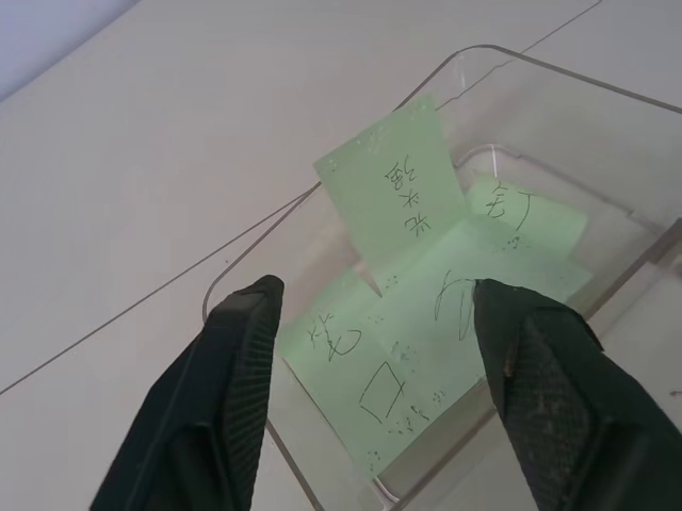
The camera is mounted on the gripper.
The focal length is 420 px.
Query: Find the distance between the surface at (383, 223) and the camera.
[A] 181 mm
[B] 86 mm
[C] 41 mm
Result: A
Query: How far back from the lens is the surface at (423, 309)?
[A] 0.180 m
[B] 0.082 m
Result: A
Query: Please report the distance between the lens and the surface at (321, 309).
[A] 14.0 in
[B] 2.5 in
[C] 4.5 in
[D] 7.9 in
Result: D
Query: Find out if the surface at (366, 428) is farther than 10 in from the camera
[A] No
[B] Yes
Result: A
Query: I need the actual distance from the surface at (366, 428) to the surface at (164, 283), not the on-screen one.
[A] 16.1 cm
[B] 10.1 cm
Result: A
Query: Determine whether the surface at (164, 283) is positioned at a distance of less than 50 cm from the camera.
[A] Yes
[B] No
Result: A
